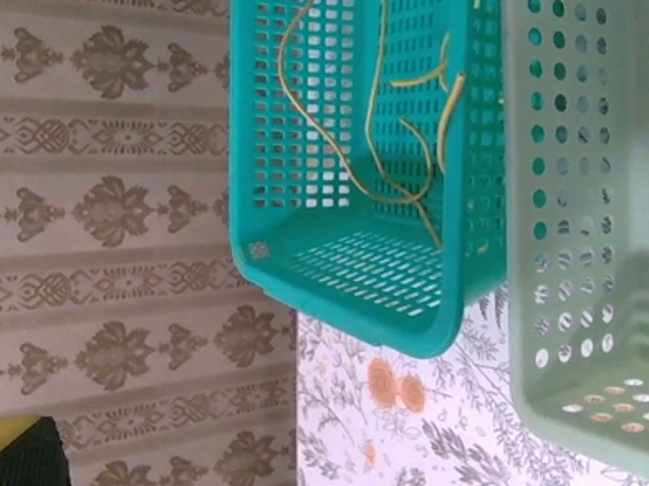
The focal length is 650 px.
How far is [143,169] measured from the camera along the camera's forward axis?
25.29 inches

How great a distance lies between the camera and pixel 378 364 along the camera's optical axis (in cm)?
53.4

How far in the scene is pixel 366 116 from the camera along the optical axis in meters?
0.47

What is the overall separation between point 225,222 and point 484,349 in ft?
1.15

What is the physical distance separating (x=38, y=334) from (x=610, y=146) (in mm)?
524

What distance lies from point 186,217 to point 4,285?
0.17m

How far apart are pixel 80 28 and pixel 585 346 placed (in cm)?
51.5

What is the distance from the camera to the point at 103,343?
64.8 cm

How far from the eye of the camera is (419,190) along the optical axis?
0.46 metres

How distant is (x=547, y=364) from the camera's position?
0.29 metres

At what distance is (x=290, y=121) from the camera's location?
1.648ft

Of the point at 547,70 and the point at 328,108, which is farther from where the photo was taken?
the point at 328,108

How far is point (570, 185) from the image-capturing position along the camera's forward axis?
298 mm

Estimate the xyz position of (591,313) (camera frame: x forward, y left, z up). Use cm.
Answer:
(30.9, -13.0, -3.4)

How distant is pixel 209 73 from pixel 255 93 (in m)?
0.19

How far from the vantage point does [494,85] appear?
0.967 ft

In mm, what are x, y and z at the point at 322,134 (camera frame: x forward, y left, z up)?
(510, 2, 86)

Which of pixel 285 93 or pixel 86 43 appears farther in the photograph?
pixel 86 43

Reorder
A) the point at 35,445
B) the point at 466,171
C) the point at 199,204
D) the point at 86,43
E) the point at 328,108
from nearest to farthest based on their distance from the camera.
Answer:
1. the point at 35,445
2. the point at 466,171
3. the point at 328,108
4. the point at 86,43
5. the point at 199,204

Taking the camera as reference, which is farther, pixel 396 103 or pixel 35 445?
pixel 396 103

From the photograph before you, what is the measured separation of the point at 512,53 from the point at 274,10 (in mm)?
257

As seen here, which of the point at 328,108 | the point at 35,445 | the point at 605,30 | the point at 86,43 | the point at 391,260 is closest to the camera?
the point at 35,445

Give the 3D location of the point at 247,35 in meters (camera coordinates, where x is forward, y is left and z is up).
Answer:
(0.478, 0.057, 0.155)
